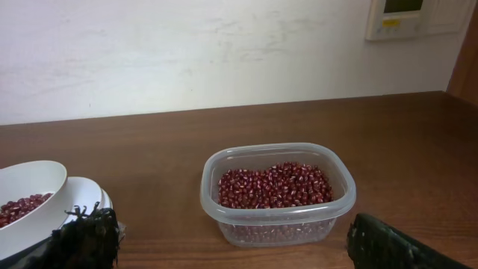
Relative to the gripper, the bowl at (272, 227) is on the right.
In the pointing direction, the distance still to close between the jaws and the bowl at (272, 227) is 0.109m.
